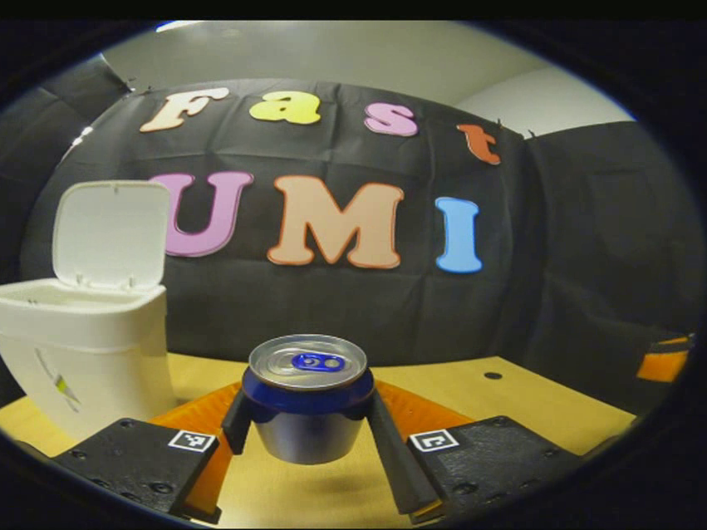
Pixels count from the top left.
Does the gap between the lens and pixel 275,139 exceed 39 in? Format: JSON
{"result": false}
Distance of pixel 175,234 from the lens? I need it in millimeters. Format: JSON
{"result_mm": 574}
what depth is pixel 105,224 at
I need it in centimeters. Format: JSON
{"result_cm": 23.9}
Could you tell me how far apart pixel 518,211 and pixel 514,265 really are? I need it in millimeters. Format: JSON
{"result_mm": 194}
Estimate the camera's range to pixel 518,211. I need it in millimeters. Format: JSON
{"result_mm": 705}
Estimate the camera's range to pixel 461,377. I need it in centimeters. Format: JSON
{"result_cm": 64.1}
